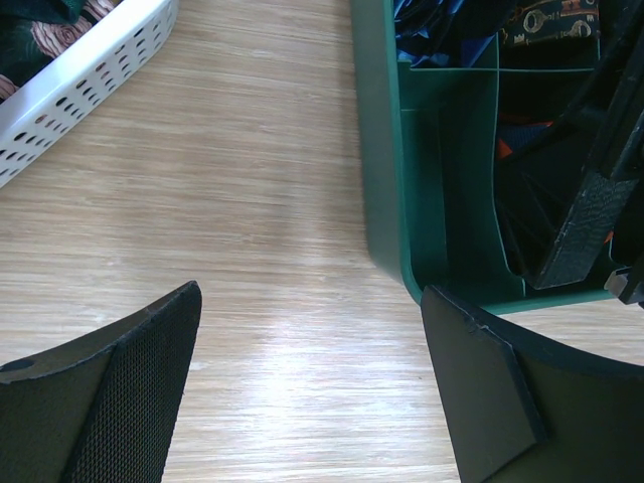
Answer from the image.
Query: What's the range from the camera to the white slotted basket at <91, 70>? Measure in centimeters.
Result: 14.8 cm
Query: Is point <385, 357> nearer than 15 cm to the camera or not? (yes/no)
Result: no
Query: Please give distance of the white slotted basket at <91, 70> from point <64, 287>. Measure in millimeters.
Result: 134 mm
